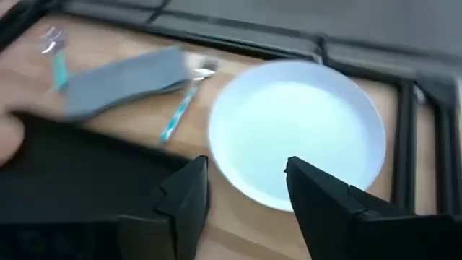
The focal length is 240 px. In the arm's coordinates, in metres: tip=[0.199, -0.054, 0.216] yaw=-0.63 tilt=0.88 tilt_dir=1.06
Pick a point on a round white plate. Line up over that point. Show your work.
Round white plate: at (299, 130)
Going straight down, the gripper lands at: (262, 229)
Error right in the picture ≈ 0.070 m
Error up in the picture ≈ 0.150 m
Picture right, in the arm's axes = (cos(yaw), sin(yaw)) = (cos(-0.63), sin(-0.63)) = (0.808, -0.589)
Picture up, in the arm's axes = (-sin(yaw), cos(yaw)) = (0.589, 0.808)
Move = error right × picture right + error up × picture up = 0.070 × (0.808, -0.589) + 0.150 × (0.589, 0.808) = (0.145, 0.080) m
New position = tip + move = (0.199, -0.054) + (0.145, 0.080) = (0.344, 0.026) m
Distance to move = √(0.145² + 0.080²) = 0.166 m
Lined up to begin with (within 0.02 m)? 0.166 ≥ 0.02, so no
